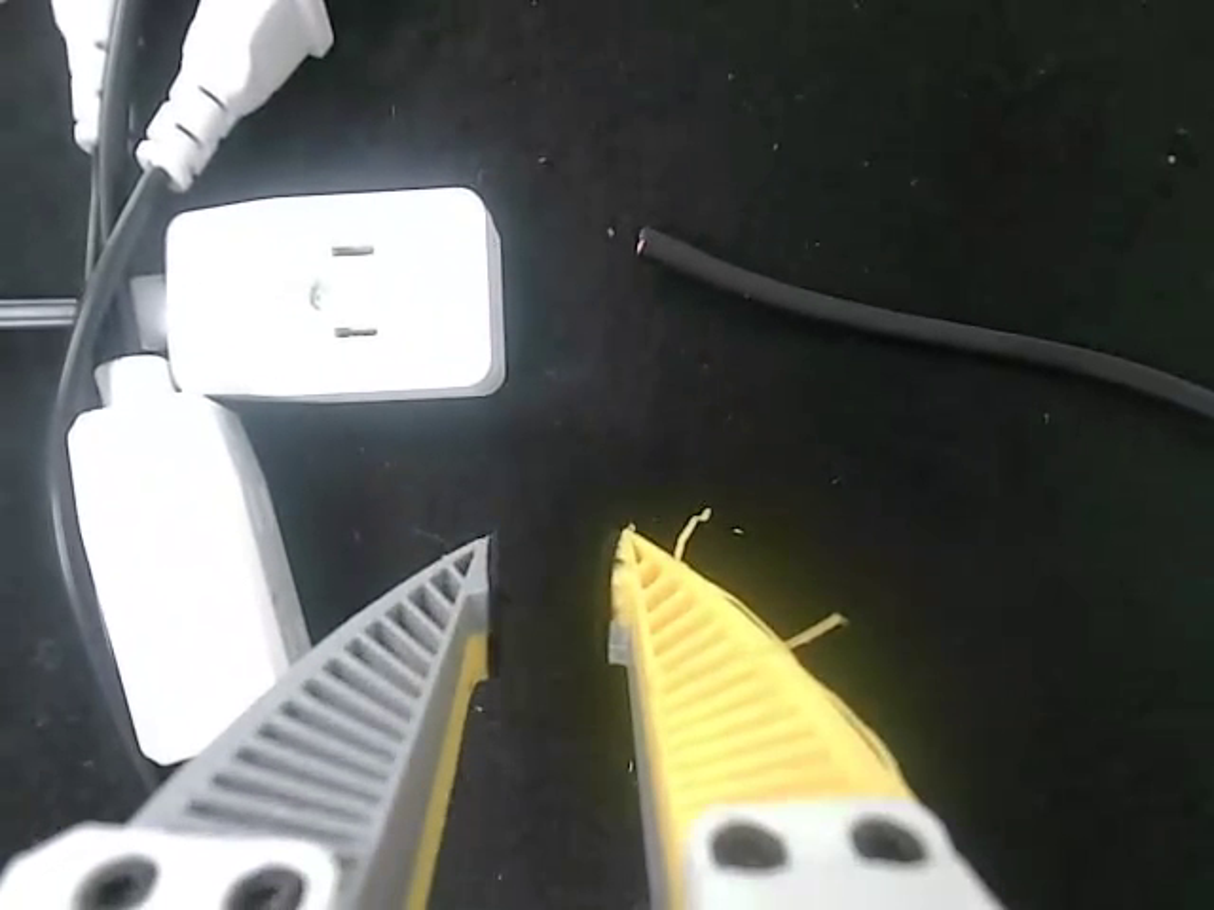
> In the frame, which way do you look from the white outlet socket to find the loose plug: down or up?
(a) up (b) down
a
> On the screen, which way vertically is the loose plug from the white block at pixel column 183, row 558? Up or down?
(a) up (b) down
a
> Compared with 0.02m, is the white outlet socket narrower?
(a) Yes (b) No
b
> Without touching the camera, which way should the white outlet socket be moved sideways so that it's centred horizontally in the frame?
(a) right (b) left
a
